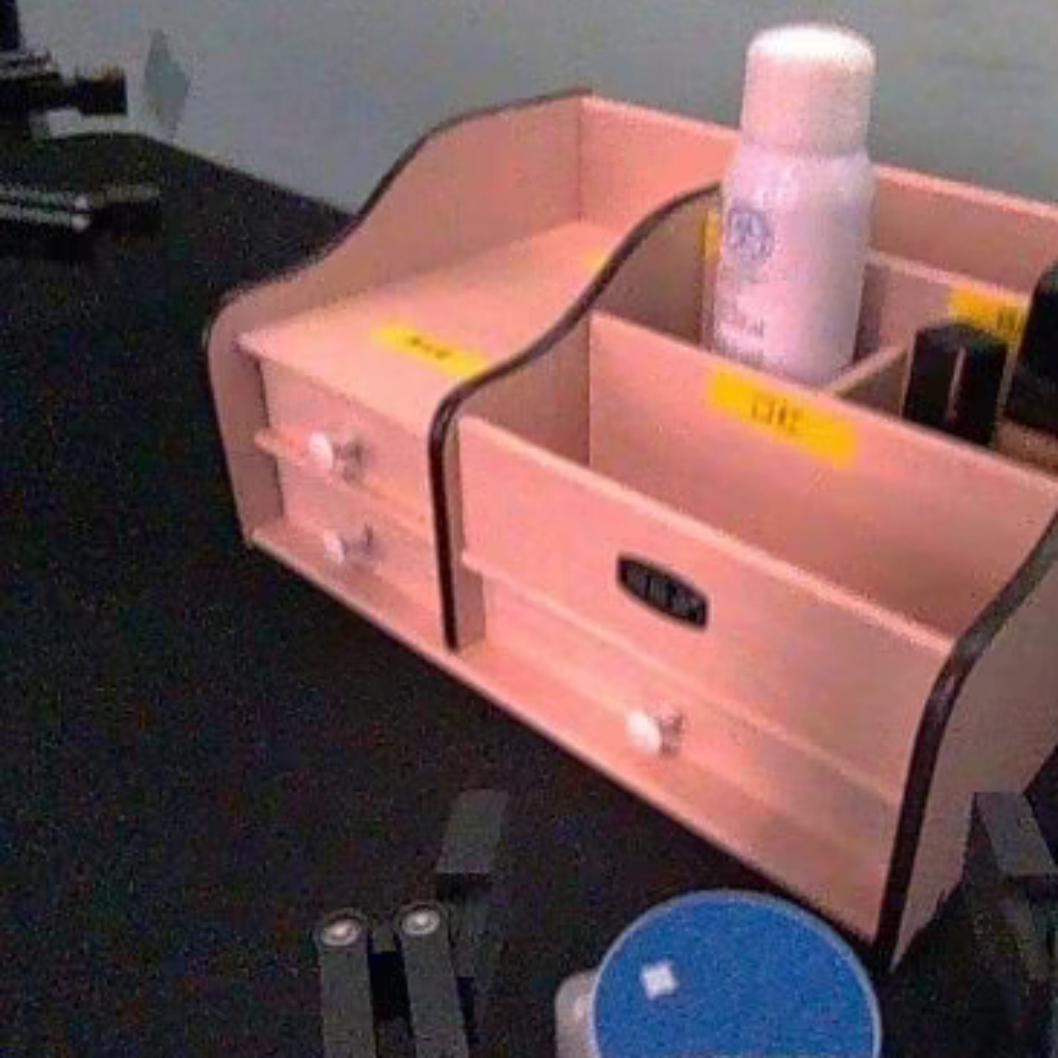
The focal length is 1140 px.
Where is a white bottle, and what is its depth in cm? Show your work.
Position in the image: (799, 177)
Edges: (779, 374), (814, 26)
Size in the image = √((814 − 779)² + (374 − 26)²) = 350 px
True size ≈ 9.7 cm
Distance from the camera = focal length × true size ÷ size in the image = 1140 × 9.7 ÷ 350 = 31.6 cm
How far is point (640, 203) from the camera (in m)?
0.480
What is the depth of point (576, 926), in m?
0.290
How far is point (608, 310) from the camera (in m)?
0.367
